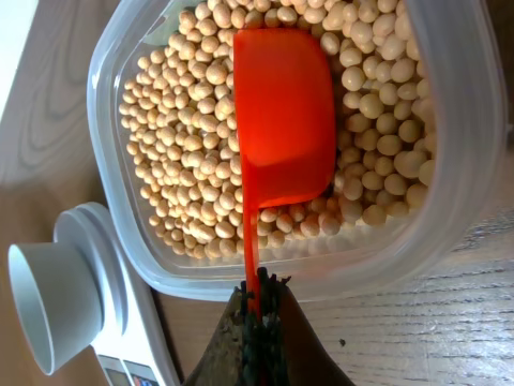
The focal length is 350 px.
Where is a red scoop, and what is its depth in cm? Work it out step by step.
Position in the image: (283, 118)
Opposite edges: (242, 176), (333, 170)
Span in pixels = √((333 - 242)² + (176 - 170)²) = 91 px
Actual span ≈ 2.9 cm
Distance from the camera = focal length × actual span / span in pixels = 350 × 2.9 / 91 = 11.2 cm
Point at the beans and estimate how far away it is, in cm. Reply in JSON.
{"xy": [182, 161], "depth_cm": 15.7}
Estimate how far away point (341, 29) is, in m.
0.108
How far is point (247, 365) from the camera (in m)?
0.062
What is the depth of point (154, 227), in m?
0.170
